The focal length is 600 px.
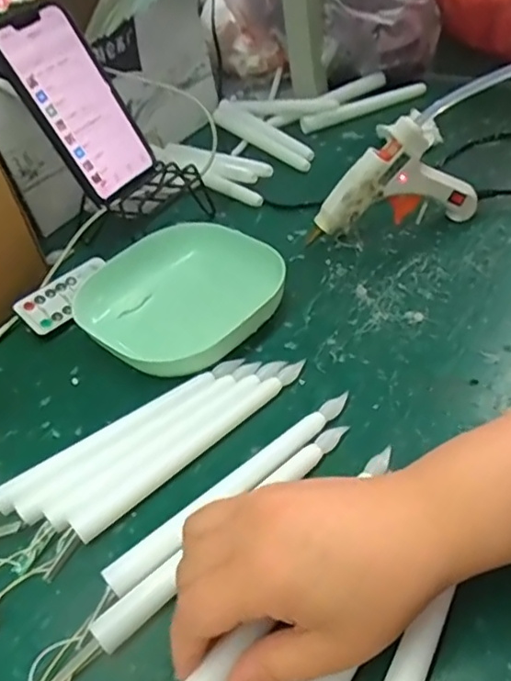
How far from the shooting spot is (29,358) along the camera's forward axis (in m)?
0.467

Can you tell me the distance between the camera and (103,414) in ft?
1.347

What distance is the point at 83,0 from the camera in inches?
29.35

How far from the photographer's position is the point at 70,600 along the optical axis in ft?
1.038

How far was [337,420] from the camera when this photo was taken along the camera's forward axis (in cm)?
36.9

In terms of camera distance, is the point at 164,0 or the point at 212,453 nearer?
the point at 212,453

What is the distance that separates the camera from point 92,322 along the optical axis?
1.499ft

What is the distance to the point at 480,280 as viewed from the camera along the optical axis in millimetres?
444

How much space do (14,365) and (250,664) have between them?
1.005 feet

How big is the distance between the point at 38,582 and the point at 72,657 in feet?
0.167

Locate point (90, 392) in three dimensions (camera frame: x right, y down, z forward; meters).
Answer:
(-0.117, 0.037, 0.429)

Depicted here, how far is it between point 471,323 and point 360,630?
252 mm

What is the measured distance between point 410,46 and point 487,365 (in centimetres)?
44.6

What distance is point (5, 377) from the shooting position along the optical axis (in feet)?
1.492

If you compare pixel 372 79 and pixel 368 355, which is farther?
pixel 372 79

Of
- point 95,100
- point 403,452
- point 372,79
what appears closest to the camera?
point 403,452

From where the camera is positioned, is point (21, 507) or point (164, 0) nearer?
point (21, 507)

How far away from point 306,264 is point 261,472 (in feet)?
0.688

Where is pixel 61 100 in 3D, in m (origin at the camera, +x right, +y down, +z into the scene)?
(-0.157, -0.194, 0.502)

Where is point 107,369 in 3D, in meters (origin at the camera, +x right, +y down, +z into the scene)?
(-0.107, 0.022, 0.442)

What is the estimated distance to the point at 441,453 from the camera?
0.877 feet

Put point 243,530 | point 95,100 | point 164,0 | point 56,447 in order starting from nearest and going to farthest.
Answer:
point 243,530 → point 56,447 → point 95,100 → point 164,0

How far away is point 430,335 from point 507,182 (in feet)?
0.712
